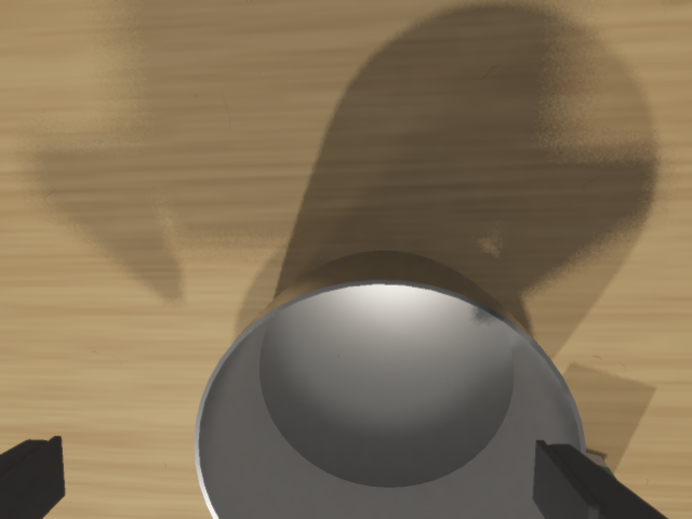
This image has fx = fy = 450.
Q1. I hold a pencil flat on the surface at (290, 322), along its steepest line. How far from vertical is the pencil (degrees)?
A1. 90

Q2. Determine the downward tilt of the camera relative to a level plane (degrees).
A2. 76

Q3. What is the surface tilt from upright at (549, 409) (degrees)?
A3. 3

